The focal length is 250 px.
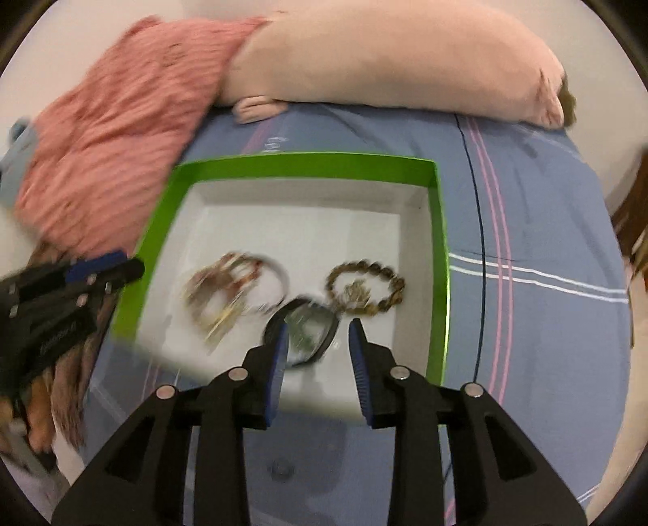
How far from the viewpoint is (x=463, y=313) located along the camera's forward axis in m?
0.20

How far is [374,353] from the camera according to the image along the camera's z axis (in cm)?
9.2

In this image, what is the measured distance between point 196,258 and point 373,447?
271mm

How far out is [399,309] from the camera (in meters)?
0.21

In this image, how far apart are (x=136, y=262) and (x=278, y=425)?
0.586 ft

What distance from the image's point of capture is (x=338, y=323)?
0.20m

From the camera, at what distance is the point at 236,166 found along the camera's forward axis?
23.6 centimetres

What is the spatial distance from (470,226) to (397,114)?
220mm

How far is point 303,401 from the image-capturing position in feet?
0.63

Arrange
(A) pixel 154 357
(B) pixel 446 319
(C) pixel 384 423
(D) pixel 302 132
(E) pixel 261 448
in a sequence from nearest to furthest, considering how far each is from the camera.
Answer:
1. (C) pixel 384 423
2. (B) pixel 446 319
3. (E) pixel 261 448
4. (A) pixel 154 357
5. (D) pixel 302 132

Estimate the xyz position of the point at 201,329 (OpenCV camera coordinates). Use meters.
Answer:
(-0.124, 0.069, 0.232)

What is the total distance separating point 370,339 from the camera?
206 mm

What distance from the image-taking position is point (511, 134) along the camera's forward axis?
292mm

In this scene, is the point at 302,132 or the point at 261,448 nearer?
the point at 261,448

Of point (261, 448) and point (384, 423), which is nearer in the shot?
point (384, 423)

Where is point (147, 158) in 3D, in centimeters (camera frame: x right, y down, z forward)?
(-26.3, -16.2, 28.8)

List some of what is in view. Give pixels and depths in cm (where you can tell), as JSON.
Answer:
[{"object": "blue striped sheet", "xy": [527, 283], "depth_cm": 19.9}, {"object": "box", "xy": [304, 166], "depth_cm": 22.5}, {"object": "brown bead bracelet", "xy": [365, 287]}]

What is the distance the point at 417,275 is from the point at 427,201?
0.233 feet
